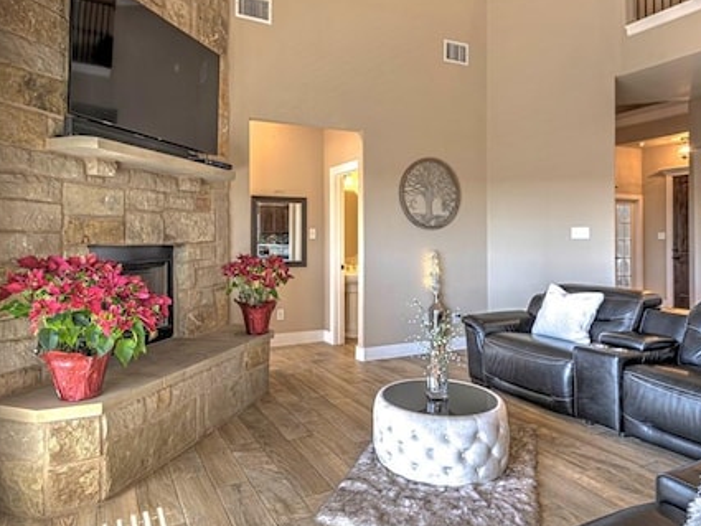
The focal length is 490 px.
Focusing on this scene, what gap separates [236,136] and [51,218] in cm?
206

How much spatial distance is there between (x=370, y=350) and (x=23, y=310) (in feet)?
11.5

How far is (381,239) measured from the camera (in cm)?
518

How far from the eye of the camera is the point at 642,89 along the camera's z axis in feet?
18.7

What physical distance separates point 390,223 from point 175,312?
98.4 inches

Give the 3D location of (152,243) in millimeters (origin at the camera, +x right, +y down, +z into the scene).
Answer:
(-1358, -138, 3280)

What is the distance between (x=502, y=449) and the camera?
8.27 feet

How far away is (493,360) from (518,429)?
78 cm

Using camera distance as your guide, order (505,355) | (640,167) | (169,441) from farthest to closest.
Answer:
(640,167) > (505,355) > (169,441)

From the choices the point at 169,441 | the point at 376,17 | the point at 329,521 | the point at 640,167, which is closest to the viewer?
the point at 329,521

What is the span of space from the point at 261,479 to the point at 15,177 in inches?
77.3

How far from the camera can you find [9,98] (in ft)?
7.60

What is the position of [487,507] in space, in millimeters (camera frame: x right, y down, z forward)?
(603, 1084, 2244)

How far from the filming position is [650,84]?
18.2 feet

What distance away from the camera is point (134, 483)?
2.42m

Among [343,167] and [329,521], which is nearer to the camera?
[329,521]

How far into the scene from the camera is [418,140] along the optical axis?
5371 millimetres

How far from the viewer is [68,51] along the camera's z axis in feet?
8.51

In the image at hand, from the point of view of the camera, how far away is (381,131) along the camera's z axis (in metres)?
5.16

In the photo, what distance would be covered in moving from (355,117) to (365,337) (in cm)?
227

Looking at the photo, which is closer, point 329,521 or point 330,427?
point 329,521

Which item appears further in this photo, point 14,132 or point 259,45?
point 259,45

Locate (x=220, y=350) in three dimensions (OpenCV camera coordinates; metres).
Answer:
(-0.88, 0.58, 3.25)
